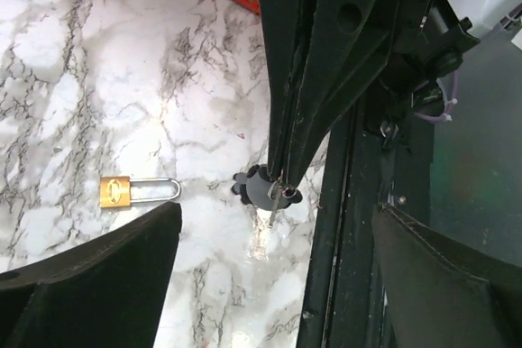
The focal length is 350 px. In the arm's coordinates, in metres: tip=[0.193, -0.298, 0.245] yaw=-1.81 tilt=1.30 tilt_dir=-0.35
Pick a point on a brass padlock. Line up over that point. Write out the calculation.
Brass padlock: pixel (122, 190)
Where the gripper would land: (205, 272)
Gap right in the image ≈ -0.087 m
Gap up in the image ≈ 0.070 m
Image right, in the arm's axes = (cos(yaw), sin(yaw)) = (cos(-1.81), sin(-1.81)) = (-0.237, -0.972)
Image up, in the arm's axes = (-sin(yaw), cos(yaw)) = (0.972, -0.237)
Move = gap right * image right + gap up * image up = -0.087 * (-0.237, -0.972) + 0.070 * (0.972, -0.237) = (0.089, 0.068) m
Target = tip + move = (0.193, -0.298) + (0.089, 0.068) = (0.282, -0.230) m
Distance to move = sqrt(0.089^2 + 0.068^2) = 0.112 m
Already lined up (within 0.02 m)? 0.112 >= 0.02, so no
